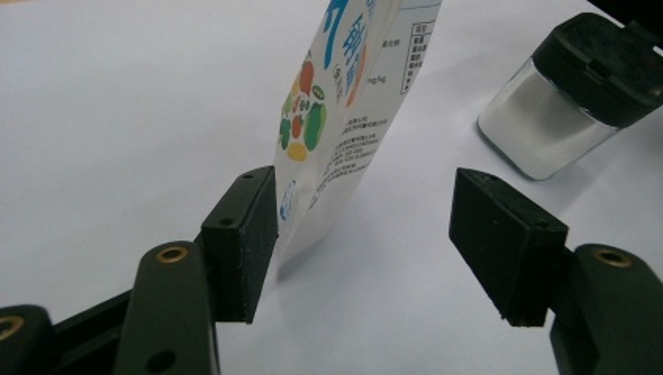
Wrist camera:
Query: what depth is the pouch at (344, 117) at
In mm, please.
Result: Its depth is about 120 millimetres.
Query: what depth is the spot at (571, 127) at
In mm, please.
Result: Its depth is about 213 millimetres.
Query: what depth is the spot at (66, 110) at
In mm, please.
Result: Its depth is about 192 millimetres.
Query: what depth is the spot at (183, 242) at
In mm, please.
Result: Its depth is about 72 millimetres.
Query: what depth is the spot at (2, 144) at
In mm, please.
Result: Its depth is about 173 millimetres.
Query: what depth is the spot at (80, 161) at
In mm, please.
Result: Its depth is about 178 millimetres.
